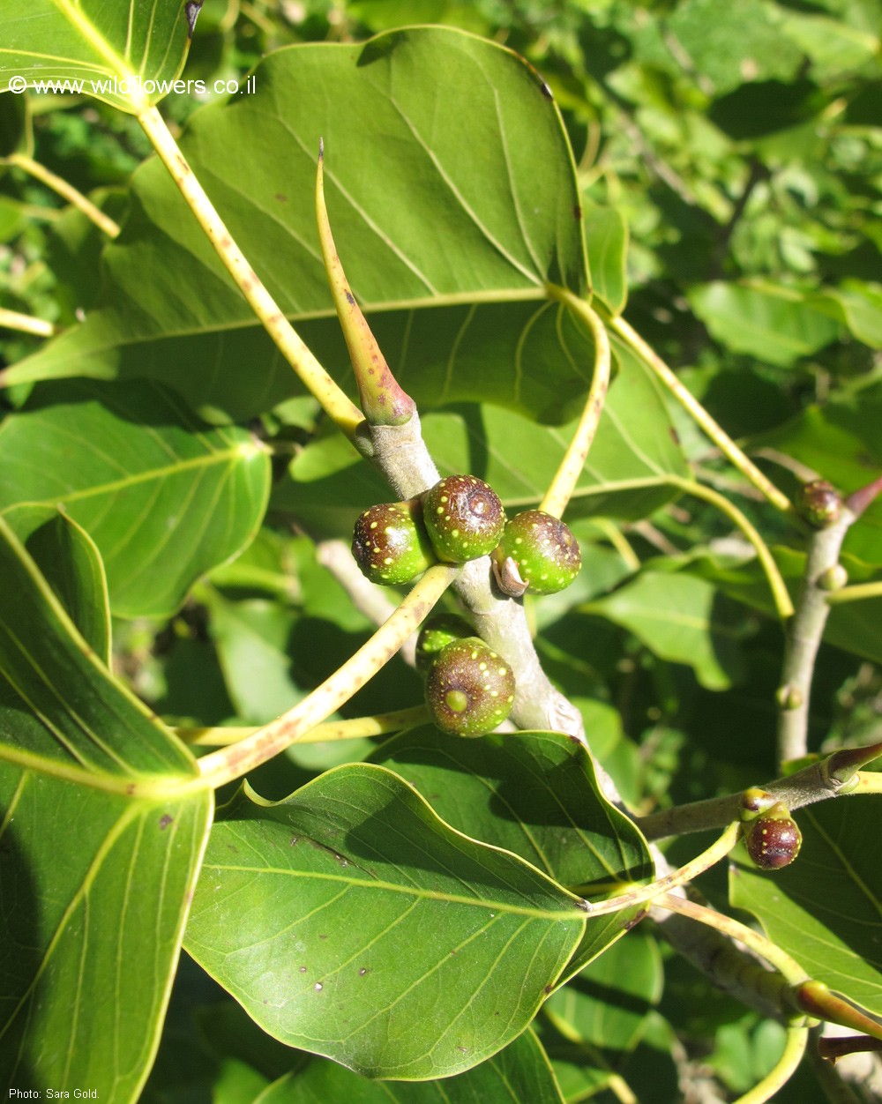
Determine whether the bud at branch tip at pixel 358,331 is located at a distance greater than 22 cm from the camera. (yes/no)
no
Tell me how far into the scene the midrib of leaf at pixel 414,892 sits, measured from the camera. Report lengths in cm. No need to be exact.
18
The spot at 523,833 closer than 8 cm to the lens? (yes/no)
no
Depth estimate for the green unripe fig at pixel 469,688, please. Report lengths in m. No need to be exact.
0.16
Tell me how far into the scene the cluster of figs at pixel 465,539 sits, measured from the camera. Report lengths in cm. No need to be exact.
16
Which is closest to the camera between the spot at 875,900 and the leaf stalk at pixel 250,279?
leaf stalk at pixel 250,279
